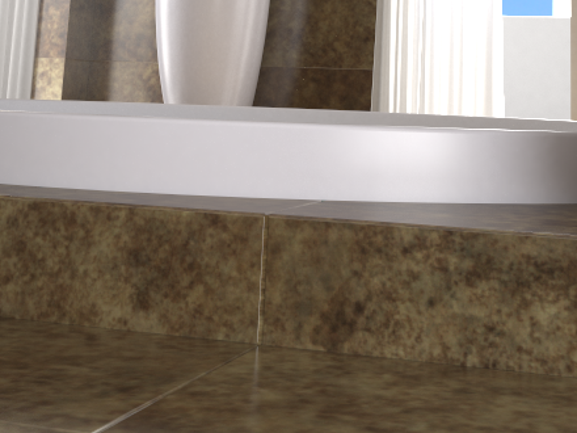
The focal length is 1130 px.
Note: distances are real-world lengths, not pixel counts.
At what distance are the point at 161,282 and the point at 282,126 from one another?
0.24 meters

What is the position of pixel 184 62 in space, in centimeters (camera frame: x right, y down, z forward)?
(-39, -55, 426)

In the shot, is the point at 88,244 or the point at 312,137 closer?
the point at 88,244

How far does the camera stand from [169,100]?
14.3 ft

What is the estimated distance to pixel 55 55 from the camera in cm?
467

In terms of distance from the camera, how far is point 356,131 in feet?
4.52

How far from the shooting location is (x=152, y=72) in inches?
187

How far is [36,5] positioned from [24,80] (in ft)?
0.91

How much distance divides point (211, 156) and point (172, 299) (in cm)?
20

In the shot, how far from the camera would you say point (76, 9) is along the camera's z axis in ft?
15.4

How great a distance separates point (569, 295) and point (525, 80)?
5.85 m

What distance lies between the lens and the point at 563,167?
4.75 ft

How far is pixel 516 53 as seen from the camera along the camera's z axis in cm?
679

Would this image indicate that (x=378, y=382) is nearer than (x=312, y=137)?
Yes

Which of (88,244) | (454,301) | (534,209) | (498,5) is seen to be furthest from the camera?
(498,5)

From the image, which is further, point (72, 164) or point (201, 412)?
point (72, 164)

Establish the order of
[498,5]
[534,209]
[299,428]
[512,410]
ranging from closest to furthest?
[299,428]
[512,410]
[534,209]
[498,5]

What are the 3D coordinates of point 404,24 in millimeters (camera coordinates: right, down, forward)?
(440, -705, 4327)

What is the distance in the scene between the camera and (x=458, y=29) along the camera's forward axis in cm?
428

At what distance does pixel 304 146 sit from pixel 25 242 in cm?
33

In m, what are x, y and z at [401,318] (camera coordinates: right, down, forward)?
(0.11, 0.09, 1.16)

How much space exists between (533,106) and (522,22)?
497 millimetres

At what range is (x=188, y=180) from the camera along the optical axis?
1384mm
